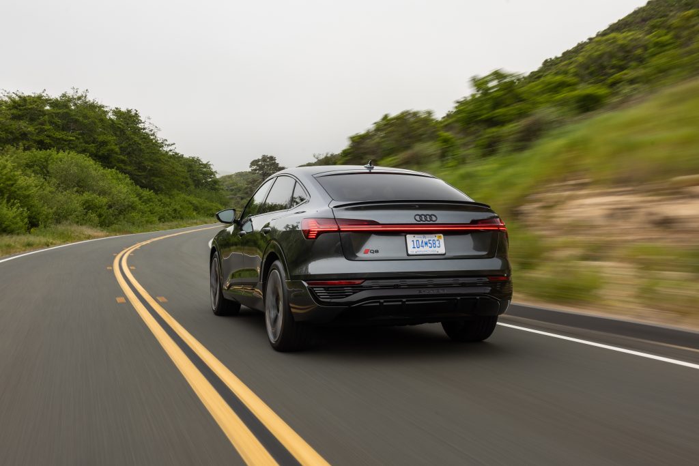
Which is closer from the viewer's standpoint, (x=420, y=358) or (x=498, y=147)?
(x=420, y=358)

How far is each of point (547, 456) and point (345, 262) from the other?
2409mm

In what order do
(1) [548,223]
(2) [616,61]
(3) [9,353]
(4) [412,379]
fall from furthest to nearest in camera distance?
(2) [616,61], (1) [548,223], (3) [9,353], (4) [412,379]

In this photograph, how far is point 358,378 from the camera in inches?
195

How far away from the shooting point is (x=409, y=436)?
3.58m

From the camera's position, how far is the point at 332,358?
566cm

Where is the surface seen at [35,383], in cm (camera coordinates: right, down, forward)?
(-230, 110, 500)

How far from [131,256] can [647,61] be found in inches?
627

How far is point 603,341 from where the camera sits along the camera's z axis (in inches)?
243

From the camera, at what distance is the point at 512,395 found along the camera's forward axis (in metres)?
4.41

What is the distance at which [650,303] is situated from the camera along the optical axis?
728cm

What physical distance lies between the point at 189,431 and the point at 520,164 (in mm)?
11357

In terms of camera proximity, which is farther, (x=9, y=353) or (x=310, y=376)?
(x=9, y=353)

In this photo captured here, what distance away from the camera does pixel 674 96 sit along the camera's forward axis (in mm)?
11391

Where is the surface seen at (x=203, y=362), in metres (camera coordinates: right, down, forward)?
(-1.21, 1.07, 5.61)

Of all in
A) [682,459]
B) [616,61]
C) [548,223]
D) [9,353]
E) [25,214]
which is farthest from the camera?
[25,214]

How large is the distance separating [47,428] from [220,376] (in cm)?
142

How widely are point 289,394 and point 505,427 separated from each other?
4.83ft

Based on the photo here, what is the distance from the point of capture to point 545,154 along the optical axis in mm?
12922

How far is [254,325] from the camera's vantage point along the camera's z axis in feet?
25.3

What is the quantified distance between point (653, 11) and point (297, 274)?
41.1m

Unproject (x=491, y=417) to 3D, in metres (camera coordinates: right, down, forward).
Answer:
(0.82, 1.06, 3.93)

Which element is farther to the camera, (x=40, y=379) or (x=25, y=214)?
(x=25, y=214)
